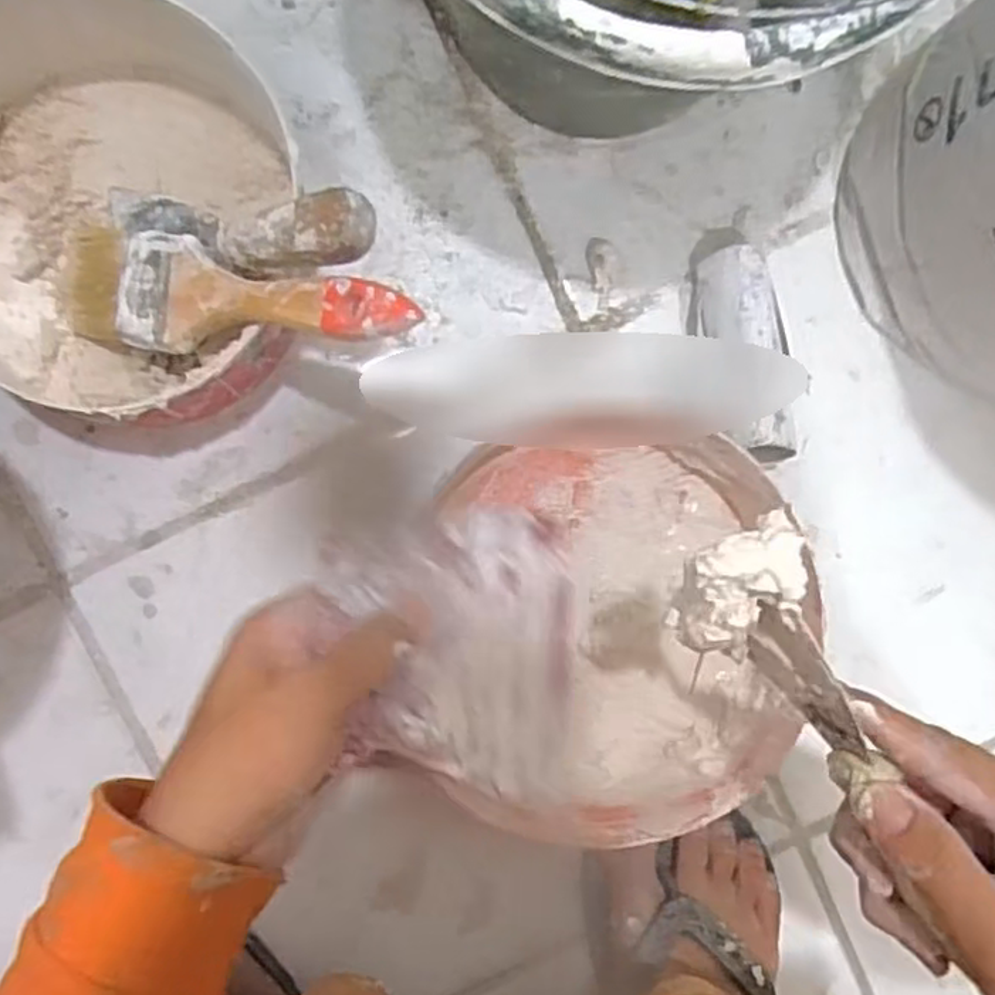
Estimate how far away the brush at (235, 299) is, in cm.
37.8
